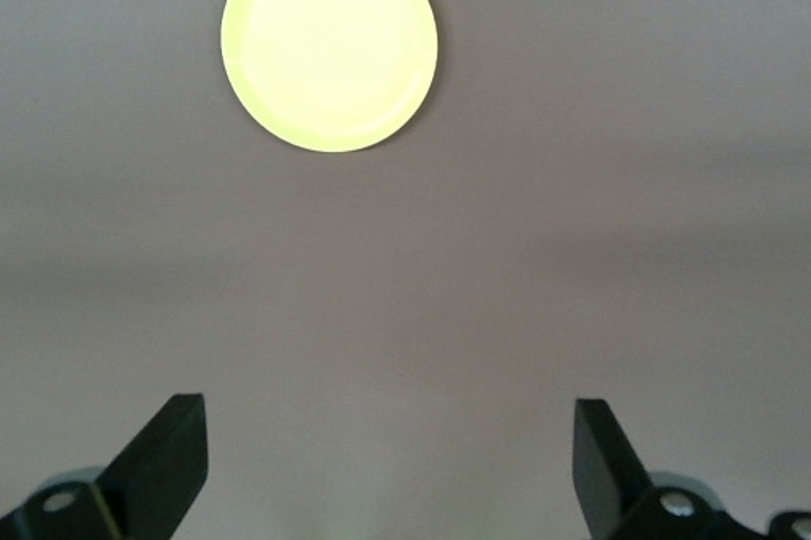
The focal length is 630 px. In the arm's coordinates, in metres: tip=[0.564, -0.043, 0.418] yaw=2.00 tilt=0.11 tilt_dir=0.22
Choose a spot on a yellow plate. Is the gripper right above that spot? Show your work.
Yellow plate: pixel (327, 21)
Going straight down, the gripper lands at: (431, 149)
Error right in the picture: about -0.087 m
Error up in the picture: about 0.115 m
Picture right, in the arm's axes = (cos(yaw), sin(yaw)) = (cos(2.00), sin(2.00)) = (-0.416, 0.909)
Picture up, in the arm's axes = (-sin(yaw), cos(yaw)) = (-0.909, -0.416)
Move = error right * picture right + error up * picture up = -0.087 * (-0.416, 0.909) + 0.115 * (-0.909, -0.416) = (-0.068, -0.127) m
New position = tip + move = (0.564, -0.043) + (-0.068, -0.127) = (0.496, -0.170) m
Length of the move = sqrt((-0.068)^2 + (-0.127)^2) = 0.144 m
Lined up (within 0.02 m)? 0.144 >= 0.02, so no
